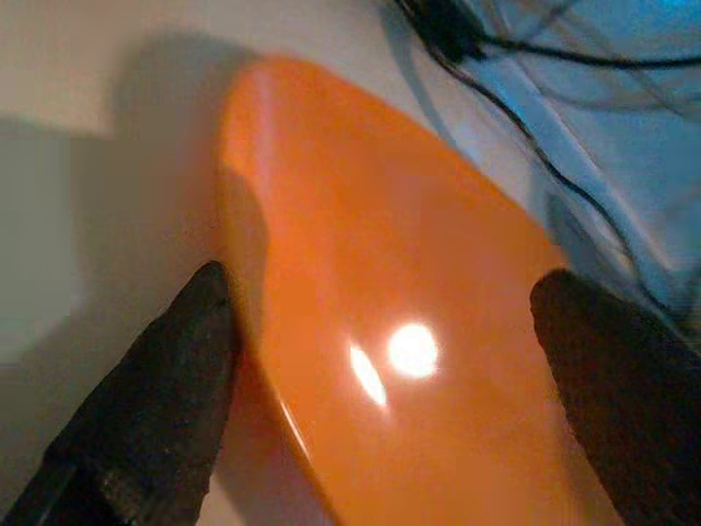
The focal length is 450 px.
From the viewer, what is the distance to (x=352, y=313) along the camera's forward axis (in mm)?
148

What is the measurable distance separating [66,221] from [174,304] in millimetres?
39

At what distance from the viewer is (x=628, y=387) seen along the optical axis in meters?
0.07

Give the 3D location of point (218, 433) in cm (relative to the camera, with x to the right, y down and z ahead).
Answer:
(-2.4, 3.1, 7.9)

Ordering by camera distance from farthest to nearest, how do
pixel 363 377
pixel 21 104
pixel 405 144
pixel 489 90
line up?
pixel 489 90
pixel 405 144
pixel 363 377
pixel 21 104

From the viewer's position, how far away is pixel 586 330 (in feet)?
0.27

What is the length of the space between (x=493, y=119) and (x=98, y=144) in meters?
0.36

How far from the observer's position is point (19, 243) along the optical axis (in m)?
0.09

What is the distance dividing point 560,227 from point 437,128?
164 millimetres

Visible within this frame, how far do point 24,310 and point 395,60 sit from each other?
10.96 inches

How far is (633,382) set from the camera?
2.72 inches

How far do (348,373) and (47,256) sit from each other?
0.273 feet

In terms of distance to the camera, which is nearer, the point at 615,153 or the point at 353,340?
the point at 353,340

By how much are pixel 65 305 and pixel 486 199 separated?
0.20 meters

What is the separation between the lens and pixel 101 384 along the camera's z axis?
0.06 metres

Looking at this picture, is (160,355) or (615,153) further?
(615,153)

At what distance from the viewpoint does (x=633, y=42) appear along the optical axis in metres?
0.39

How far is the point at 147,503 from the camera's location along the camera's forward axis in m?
0.06

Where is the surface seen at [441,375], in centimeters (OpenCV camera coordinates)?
(3.2, 4.2, 16.4)

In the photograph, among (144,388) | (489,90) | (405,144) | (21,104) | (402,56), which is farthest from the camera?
(489,90)

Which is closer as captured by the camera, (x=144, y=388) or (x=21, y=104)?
(x=144, y=388)

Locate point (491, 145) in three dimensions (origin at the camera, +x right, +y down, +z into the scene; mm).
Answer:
(111, -95, 357)

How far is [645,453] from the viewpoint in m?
0.07
